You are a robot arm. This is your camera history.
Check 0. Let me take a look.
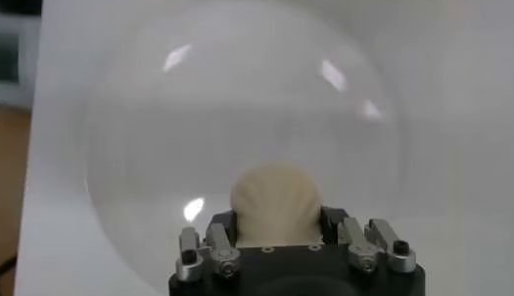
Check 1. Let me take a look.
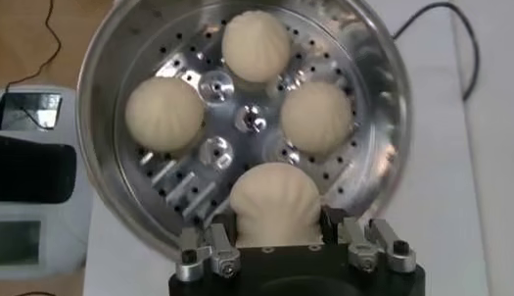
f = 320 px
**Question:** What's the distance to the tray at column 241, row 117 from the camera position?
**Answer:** 14.0 inches

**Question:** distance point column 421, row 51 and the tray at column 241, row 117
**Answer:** 14.7 inches

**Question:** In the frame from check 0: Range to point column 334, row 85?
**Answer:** 13.8 inches

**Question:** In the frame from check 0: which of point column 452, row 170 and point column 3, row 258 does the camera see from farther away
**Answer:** point column 3, row 258

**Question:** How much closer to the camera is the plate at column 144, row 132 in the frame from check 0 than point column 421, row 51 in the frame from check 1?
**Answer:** 8.4 inches

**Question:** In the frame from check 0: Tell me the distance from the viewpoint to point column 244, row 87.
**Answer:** 13.5 inches

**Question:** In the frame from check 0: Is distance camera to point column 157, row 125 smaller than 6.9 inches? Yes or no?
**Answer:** no

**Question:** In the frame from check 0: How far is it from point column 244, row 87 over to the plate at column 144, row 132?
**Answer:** 4.4 inches

